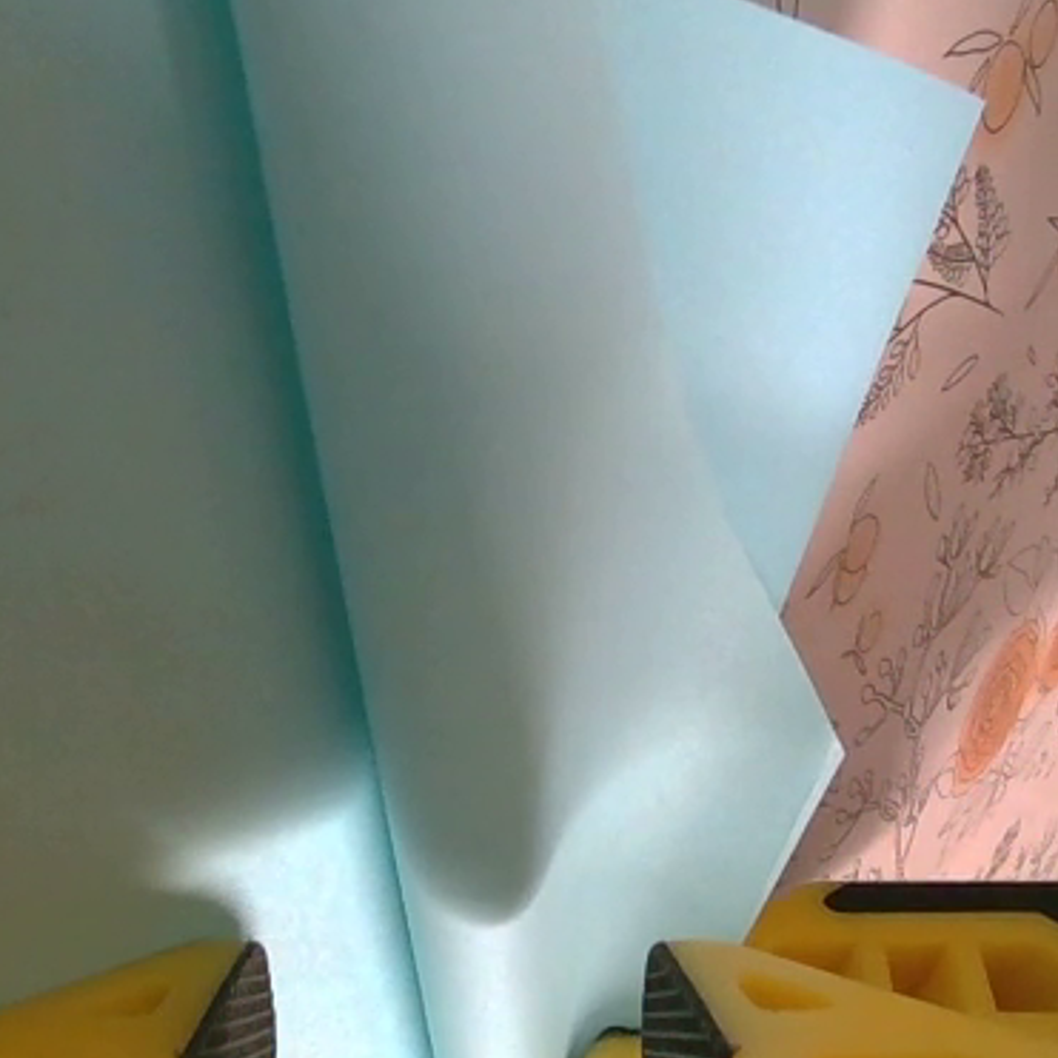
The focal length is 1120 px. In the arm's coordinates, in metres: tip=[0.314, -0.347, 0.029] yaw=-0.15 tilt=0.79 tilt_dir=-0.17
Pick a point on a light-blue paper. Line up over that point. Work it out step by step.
Light-blue paper: pixel (86, 694)
Going straight down, the gripper lands at: (355, 915)
Offset right in the picture ≈ -0.021 m
Offset up in the picture ≈ 0.033 m
Picture right, in the arm's axes = (cos(yaw), sin(yaw)) = (cos(-0.15), sin(-0.15)) = (0.989, -0.149)
Picture up, in the arm's axes = (-sin(yaw), cos(yaw)) = (0.149, 0.989)
Move = offset right × picture right + offset up × picture up = -0.021 × (0.989, -0.149) + 0.033 × (0.149, 0.989) = (-0.016, 0.036) m
New position = tip + move = (0.314, -0.347) + (-0.016, 0.036) = (0.298, -0.311) m
Distance to move = √((-0.016)² + 0.036²) = 0.039 m
Already lined up (within 0.02 m)? 0.039 ≥ 0.02, so no
